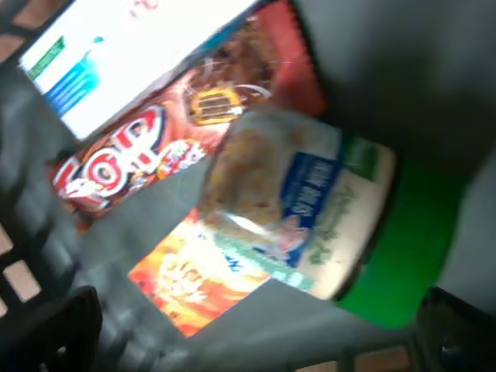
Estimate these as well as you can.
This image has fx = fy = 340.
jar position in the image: x=300, y=208
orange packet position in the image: x=193, y=276
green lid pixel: x=421, y=258
